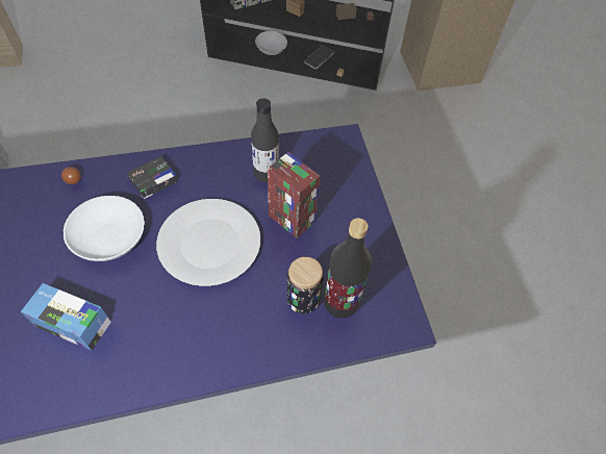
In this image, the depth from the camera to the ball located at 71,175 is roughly 1.26 m.
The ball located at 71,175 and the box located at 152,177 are 0.17 m apart.
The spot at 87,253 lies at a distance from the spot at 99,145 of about 1.17 m.
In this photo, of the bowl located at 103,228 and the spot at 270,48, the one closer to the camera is the bowl located at 103,228.
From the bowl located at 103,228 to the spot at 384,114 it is 1.50 m.
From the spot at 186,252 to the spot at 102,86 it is 1.50 m.
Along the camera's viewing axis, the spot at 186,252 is 1.20 m out.
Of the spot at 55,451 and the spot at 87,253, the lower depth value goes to the spot at 87,253.
